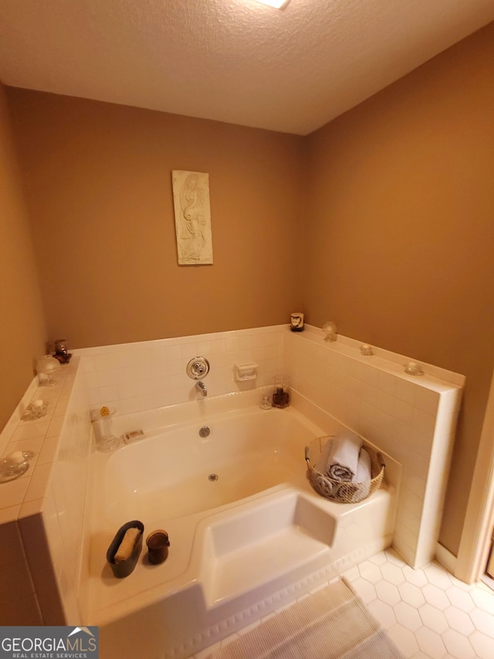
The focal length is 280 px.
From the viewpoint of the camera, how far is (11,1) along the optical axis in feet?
3.10

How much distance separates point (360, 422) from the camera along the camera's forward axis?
161 cm

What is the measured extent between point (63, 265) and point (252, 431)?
66.4 inches

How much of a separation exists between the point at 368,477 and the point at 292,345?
1.05 meters

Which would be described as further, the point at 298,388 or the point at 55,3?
the point at 298,388

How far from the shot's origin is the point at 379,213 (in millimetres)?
1577

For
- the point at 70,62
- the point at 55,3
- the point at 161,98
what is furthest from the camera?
the point at 161,98

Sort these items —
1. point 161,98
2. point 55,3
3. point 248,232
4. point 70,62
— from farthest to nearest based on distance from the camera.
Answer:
point 248,232
point 161,98
point 70,62
point 55,3

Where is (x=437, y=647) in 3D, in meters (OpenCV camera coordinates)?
(0.74, 1.24, 1.11)

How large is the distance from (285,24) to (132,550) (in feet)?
6.88

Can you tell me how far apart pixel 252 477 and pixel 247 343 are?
96 centimetres

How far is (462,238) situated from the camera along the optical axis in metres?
1.21

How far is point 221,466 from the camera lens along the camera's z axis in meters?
2.07

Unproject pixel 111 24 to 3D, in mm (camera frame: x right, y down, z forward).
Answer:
(-506, -1138, 1057)

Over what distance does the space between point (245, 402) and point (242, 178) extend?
1663 mm

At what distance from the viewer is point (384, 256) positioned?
1.58m

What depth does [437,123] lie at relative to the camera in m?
1.26

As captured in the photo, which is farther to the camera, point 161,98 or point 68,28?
point 161,98

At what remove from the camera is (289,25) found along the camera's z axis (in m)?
1.07

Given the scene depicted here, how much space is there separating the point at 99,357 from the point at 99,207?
91 centimetres

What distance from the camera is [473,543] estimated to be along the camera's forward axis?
128 centimetres

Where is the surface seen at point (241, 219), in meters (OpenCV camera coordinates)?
(-0.04, -0.79, 2.02)

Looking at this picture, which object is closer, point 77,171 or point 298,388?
point 77,171
